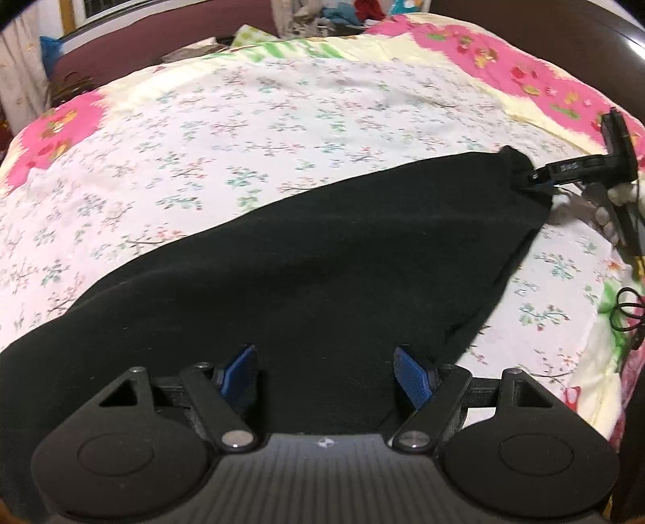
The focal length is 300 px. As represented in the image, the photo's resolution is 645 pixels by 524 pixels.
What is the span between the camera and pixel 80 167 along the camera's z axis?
345 millimetres

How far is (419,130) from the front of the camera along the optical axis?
388mm

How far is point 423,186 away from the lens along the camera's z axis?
0.263 meters

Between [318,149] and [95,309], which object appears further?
[318,149]

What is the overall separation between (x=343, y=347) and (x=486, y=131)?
48.1 centimetres

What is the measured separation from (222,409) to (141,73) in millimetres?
953

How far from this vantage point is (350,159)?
0.333 m

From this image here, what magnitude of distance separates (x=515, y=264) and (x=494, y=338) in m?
0.086

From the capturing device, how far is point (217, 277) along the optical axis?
0.185 metres

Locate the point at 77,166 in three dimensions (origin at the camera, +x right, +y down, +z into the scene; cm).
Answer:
(-40.7, -18.5, 34.8)

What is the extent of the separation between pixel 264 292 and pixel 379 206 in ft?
0.397

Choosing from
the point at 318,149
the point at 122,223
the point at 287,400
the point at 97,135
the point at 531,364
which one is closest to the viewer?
the point at 287,400

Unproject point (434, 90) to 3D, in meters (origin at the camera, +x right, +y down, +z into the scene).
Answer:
(0.242, -0.408, 0.526)

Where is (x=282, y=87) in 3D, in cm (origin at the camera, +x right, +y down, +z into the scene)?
(-7.8, -36.8, 49.2)

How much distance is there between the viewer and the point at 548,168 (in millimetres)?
265

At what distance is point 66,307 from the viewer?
0.659 ft

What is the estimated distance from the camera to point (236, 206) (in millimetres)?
270

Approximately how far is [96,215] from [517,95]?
3.311 ft

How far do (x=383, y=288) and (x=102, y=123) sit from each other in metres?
0.650

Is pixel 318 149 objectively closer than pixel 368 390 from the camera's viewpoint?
No

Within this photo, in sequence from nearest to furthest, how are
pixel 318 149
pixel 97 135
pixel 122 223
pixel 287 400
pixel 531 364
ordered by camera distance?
pixel 287 400 < pixel 531 364 < pixel 122 223 < pixel 318 149 < pixel 97 135

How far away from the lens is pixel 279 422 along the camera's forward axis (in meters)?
0.138
